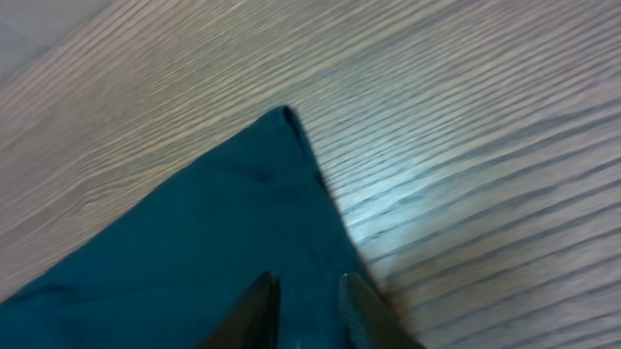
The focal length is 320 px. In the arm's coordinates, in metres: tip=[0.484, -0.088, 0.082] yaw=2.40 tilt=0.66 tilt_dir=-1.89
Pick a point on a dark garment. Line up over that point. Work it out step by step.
Dark garment: pixel (238, 219)
Spot straight below the gripper: (355, 259)
Offset right in the image ~ -0.077 m
Offset up in the image ~ 0.023 m
Image right, in the arm's axes = (cos(yaw), sin(yaw)) = (cos(2.40), sin(2.40)) = (-0.737, 0.675)
Image up, in the arm's axes = (-sin(yaw), cos(yaw)) = (-0.675, -0.737)
Move = offset right * image right + offset up * image up = -0.077 * (-0.737, 0.675) + 0.023 * (-0.675, -0.737) = (0.041, -0.069) m
Target = tip + move = (0.484, -0.088) + (0.041, -0.069) = (0.525, -0.157) m
Length of the move = sqrt(0.041**2 + (-0.069)**2) = 0.080 m
Lined up before moving (within 0.02 m)? 0.080 >= 0.02, so no
